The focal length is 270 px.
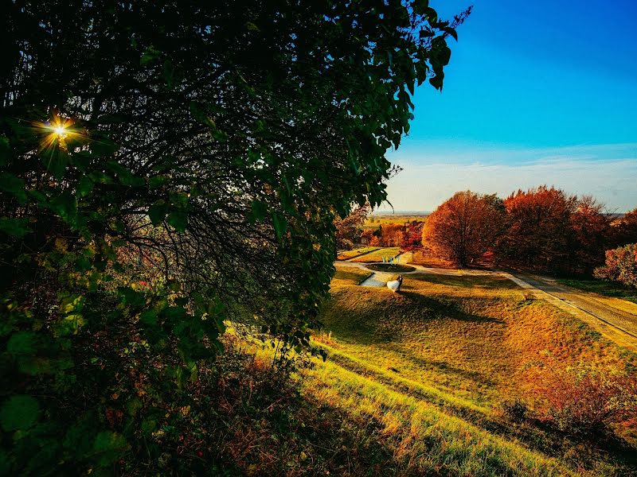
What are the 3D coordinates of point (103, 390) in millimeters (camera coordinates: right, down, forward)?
(-2074, 1466, 2535)

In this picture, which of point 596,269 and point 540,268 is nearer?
point 596,269

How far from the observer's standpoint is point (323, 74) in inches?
83.6

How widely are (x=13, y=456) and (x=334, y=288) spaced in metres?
23.9

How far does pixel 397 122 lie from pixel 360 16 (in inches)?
30.3

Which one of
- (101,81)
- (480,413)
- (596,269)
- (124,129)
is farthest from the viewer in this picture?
(596,269)

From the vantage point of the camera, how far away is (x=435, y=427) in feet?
22.0

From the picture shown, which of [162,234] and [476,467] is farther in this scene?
[476,467]

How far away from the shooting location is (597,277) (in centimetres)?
2989

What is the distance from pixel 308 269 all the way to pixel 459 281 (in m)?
31.3

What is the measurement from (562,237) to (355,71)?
4420 centimetres

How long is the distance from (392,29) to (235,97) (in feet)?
5.75

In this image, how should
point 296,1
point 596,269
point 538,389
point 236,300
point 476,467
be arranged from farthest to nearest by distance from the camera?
1. point 596,269
2. point 538,389
3. point 476,467
4. point 236,300
5. point 296,1

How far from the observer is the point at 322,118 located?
271 centimetres

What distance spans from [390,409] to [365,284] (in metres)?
20.2

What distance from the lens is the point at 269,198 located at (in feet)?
9.34

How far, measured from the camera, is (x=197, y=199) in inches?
143

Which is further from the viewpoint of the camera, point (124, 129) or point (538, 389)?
point (538, 389)

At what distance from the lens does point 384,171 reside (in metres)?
2.68

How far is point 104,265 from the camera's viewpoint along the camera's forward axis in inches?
72.7

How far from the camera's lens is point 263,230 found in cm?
415

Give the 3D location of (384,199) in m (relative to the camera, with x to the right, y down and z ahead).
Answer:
(0.66, -0.41, 2.85)

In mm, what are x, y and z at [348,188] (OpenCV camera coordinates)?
(318, -553, 3052)
